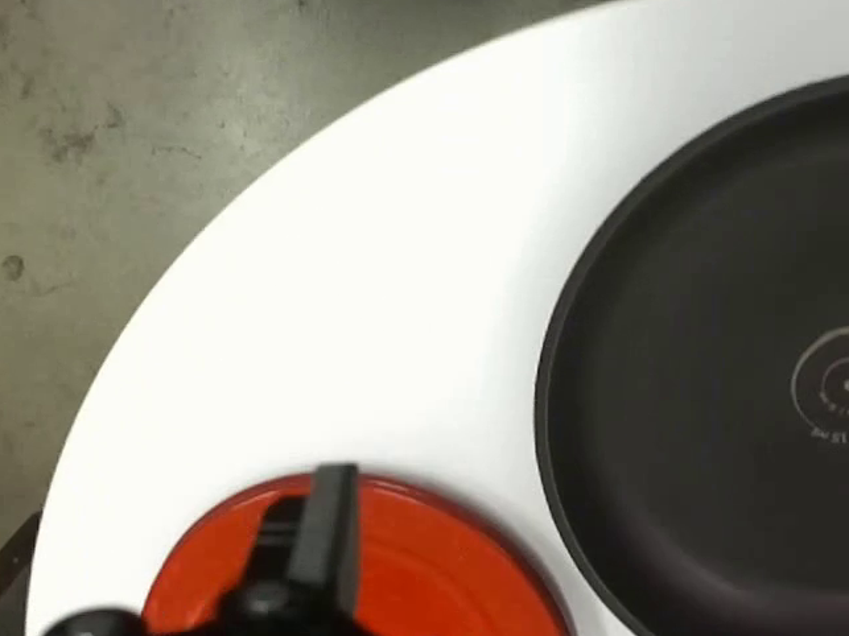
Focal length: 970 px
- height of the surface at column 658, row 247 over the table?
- 2 cm
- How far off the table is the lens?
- 51 cm
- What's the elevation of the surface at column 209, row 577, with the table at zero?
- 3 cm
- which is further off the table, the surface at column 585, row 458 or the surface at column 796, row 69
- the surface at column 585, row 458
